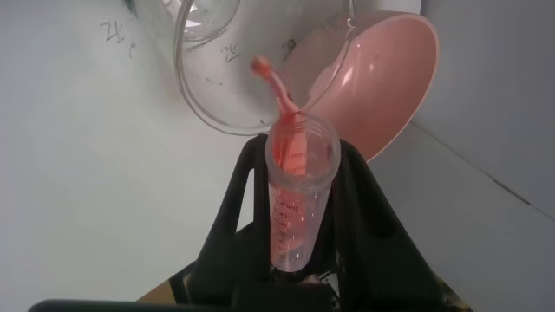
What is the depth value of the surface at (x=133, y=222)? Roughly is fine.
Approx. 28 centimeters.

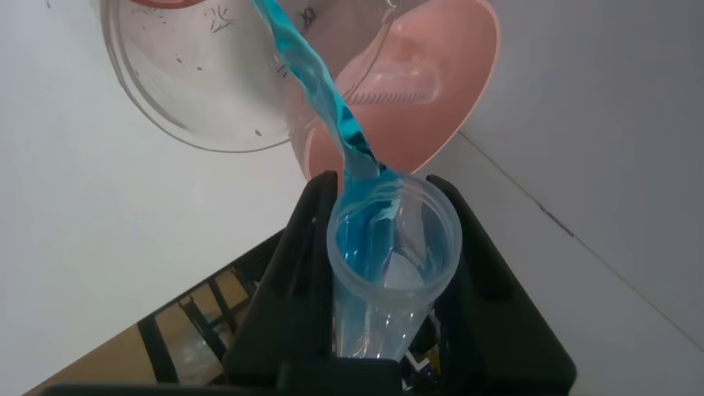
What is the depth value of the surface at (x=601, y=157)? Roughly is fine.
Approx. 28 centimeters.

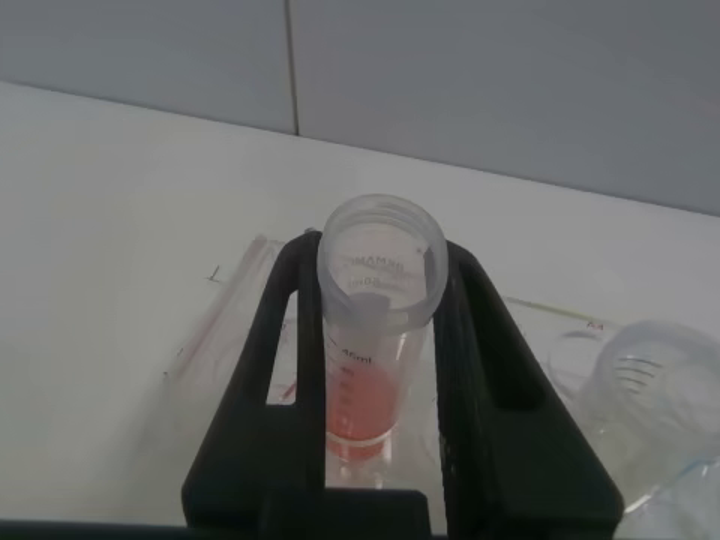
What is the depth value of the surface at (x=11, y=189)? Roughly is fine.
Approx. 35 centimeters.

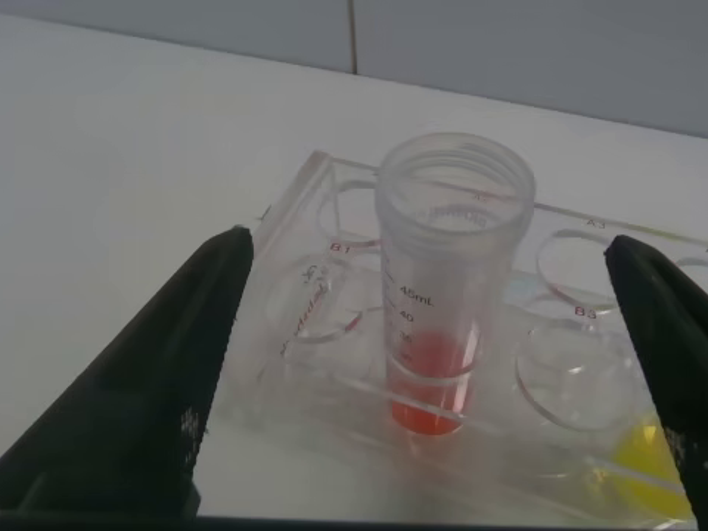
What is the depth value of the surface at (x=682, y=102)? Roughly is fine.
Approx. 28 centimeters.

